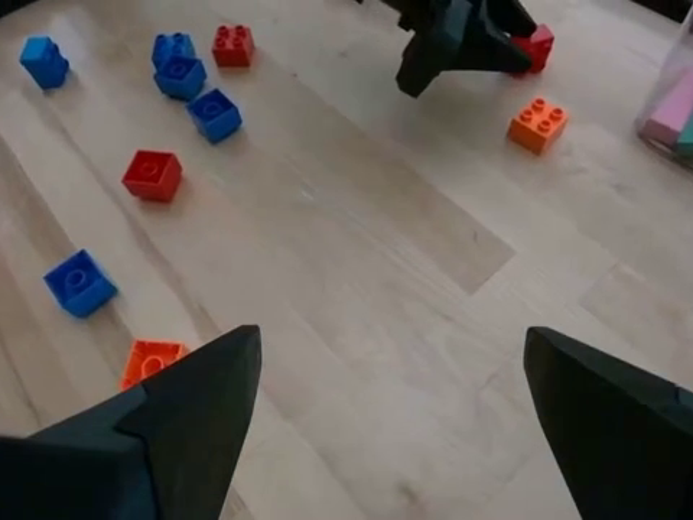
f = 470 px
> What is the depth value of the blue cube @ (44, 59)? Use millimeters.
The depth is 420 millimeters.
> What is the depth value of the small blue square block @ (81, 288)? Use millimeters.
The depth is 313 millimeters.
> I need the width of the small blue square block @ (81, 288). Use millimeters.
Close to 33 millimeters.
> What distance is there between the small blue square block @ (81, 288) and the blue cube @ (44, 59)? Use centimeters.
~24.7 centimeters
